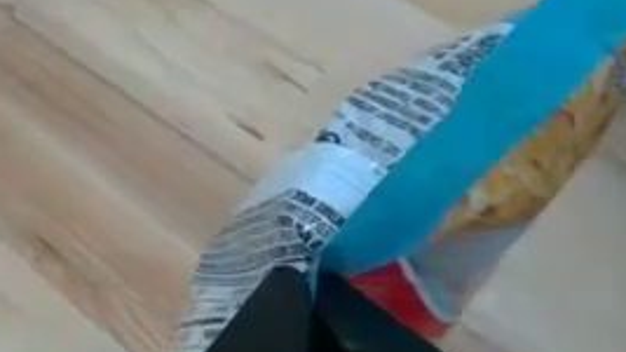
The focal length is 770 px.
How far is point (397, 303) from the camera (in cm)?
10.7
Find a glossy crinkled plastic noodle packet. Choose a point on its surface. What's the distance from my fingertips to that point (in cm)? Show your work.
Where the fingertips would meet: at (312, 305), depth ≈ 10.9 cm
Glossy crinkled plastic noodle packet: at (402, 202), depth ≈ 10.1 cm
Forward = object depth − fingertip depth = 10.1 − 10.9 = -0.8 cm
Right of the fingertips ≈ 1.1 cm
Down from the fingertips ≈ -1.5 cm
Total distance = √(forward² + right² + down²) = √((-0.8)² + 1.1² + (-1.5)²) = 2.0 cm
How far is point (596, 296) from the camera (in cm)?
25.4
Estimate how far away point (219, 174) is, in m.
0.297
